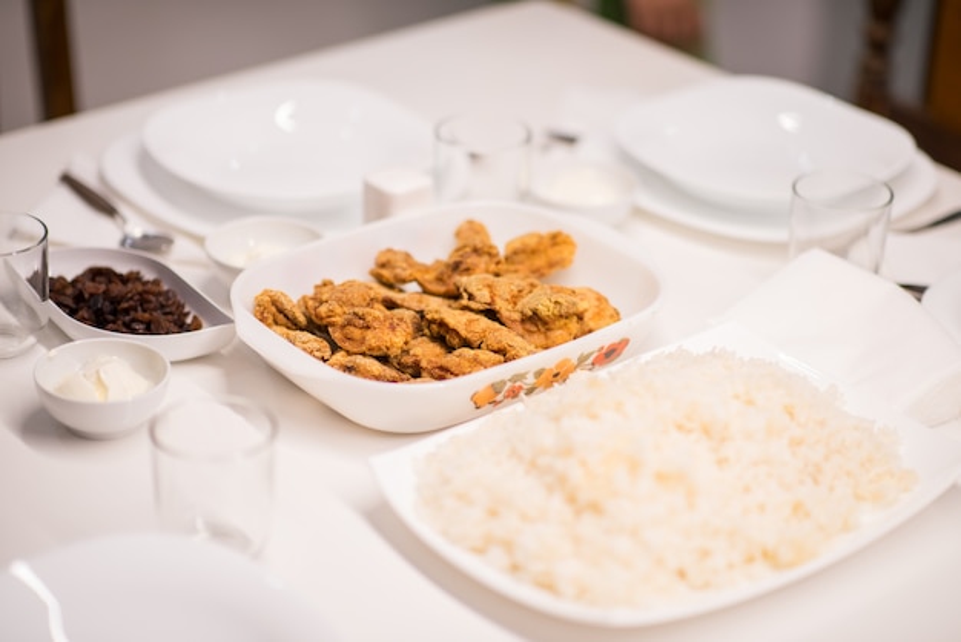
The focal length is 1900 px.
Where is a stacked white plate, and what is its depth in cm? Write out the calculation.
Position in the image: (263, 151)
Opposite edges: (106, 175), (429, 126)
Span in the image = sqrt((429 - 106)**2 + (175 - 126)**2) = 327 px
Real span ~ 25.3 cm
Depth = focal length * real span / span in the image = 1900 * 25.3 / 327 = 147.0 cm
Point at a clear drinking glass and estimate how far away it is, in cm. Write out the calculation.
Position in the image: (215, 470)
Opposite edges: (200, 398), (232, 547)
Span in the image = sqrt((232 - 200)**2 + (547 - 398)**2) = 152 px
Real span ~ 8.2 cm
Depth = focal length * real span / span in the image = 1900 * 8.2 / 152 = 102.5 cm
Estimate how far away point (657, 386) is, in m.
1.08
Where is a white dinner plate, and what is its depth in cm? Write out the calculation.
Position in the image: (772, 220)
Opposite edges: (640, 208), (932, 192)
Span in the image = sqrt((932 - 640)**2 + (208 - 192)**2) = 292 px
Real span ~ 21.8 cm
Depth = focal length * real span / span in the image = 1900 * 21.8 / 292 = 141.8 cm
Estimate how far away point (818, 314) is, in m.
1.23
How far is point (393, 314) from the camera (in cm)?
119.4
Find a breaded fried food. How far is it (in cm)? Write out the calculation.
Position in the image: (538, 307)
Opposite edges: (458, 287), (616, 320)
Span in the image = sqrt((616 - 458)**2 + (320 - 287)**2) = 161 px
Real span ~ 10.1 cm
Depth = focal length * real span / span in the image = 1900 * 10.1 / 161 = 119.2 cm
